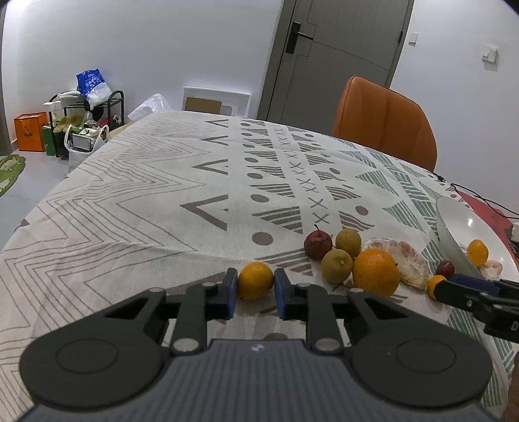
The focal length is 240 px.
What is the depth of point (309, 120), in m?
1.615
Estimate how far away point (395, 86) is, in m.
1.346
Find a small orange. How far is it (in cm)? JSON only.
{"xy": [256, 279], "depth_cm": 13.8}
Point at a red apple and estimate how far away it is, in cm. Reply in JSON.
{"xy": [318, 243], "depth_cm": 19.9}
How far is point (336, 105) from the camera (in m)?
1.540
